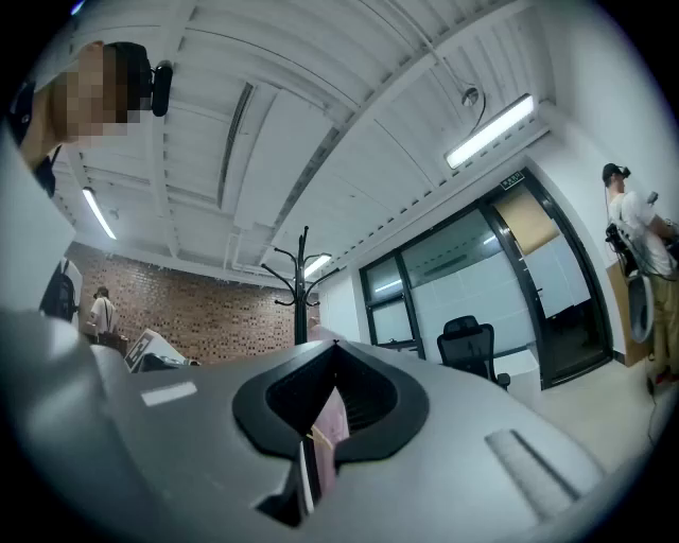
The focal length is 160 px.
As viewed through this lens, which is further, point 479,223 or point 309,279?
point 309,279

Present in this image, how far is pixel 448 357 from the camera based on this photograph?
1.097 meters

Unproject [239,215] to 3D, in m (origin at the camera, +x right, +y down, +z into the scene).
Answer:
(-1.138, -0.547, 1.626)

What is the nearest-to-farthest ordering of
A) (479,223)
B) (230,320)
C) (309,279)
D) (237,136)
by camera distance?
(237,136) < (479,223) < (230,320) < (309,279)

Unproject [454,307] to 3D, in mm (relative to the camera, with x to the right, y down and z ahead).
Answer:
(1582, 595, 1859)

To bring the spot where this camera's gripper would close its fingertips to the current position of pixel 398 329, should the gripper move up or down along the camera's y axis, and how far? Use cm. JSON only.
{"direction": "down", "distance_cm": 105.0}

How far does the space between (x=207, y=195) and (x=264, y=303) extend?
2.361 m

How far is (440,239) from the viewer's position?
222.4 centimetres

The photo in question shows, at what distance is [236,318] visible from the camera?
8.980 feet

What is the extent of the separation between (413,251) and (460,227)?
86.7 centimetres

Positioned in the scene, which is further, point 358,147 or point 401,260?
point 401,260

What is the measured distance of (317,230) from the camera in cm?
257.4

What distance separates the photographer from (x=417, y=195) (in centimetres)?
204.9

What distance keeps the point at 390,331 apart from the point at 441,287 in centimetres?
113.3

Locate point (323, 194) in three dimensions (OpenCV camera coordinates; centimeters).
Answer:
(-19.6, -88.2, 194.9)

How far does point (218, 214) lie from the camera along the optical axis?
6.367 ft

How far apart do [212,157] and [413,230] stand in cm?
282.0

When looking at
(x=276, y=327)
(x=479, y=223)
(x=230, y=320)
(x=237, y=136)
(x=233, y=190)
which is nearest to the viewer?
(x=237, y=136)

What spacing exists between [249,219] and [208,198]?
0.745m

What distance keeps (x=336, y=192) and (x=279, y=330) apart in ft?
9.578

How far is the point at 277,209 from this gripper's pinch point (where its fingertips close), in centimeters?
181.4

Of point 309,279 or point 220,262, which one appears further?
point 309,279

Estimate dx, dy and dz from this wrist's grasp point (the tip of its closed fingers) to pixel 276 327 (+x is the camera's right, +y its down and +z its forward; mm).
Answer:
(-1317, 1309, 3048)

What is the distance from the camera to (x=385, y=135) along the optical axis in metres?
1.318

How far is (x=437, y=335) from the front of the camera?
1949 mm

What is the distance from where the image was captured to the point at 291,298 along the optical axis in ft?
11.969

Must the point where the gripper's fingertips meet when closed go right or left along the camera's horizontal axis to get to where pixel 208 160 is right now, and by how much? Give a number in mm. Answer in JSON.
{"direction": "left", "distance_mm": 1390}
